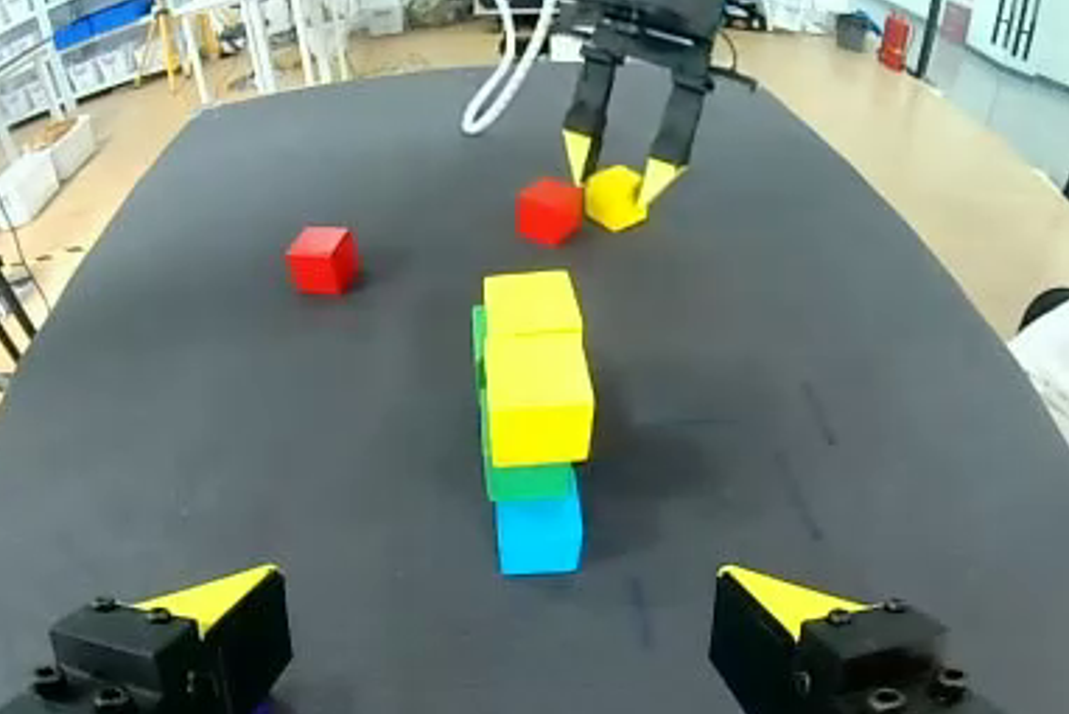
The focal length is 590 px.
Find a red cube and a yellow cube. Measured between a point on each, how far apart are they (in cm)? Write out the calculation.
Red cube: pixel (320, 261), depth ≈ 32.4 cm
Yellow cube: pixel (538, 376), depth ≈ 17.4 cm
Difference in the image plane ≈ 13.7 cm
Depth difference = 32.4 − 17.4 = 15.0 cm
Total distance = √(difference in the image plane² + depth difference²) = √(13.7² + 15.0²) = 20.3 cm
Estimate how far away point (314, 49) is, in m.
2.454
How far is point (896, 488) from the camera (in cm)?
23.7
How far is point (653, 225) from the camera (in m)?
0.385
